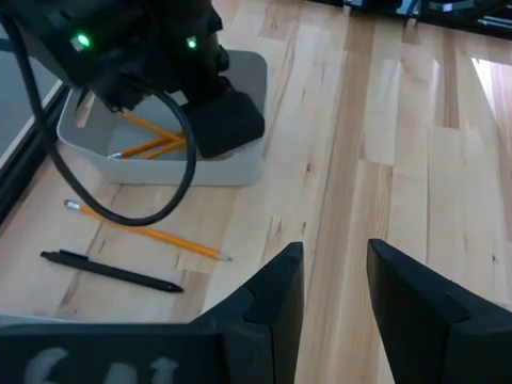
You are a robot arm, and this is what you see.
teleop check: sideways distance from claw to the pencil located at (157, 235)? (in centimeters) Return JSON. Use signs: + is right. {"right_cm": -16.2}
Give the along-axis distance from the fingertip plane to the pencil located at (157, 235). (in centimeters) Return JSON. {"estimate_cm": 22.6}
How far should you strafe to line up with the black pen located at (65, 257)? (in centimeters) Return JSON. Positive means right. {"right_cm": -24.4}
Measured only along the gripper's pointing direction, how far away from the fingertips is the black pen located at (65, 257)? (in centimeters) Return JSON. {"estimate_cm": 19.9}
